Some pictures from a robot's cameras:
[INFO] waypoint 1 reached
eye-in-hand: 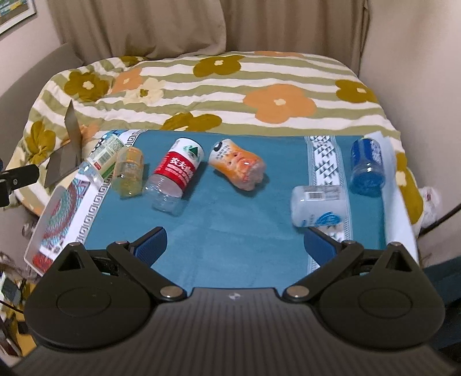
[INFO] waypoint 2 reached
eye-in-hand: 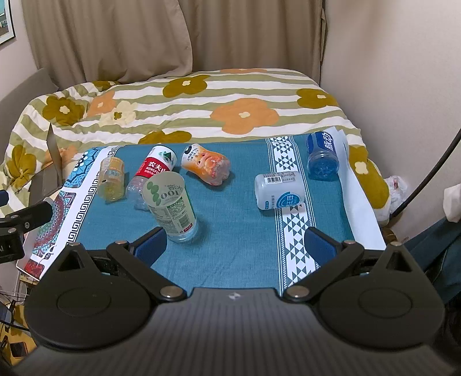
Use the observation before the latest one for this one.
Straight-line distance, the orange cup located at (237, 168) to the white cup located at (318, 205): 13.1 centimetres.
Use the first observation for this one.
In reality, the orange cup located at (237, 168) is 5.6 centimetres wide.
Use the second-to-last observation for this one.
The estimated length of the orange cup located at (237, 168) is 9.7 centimetres.
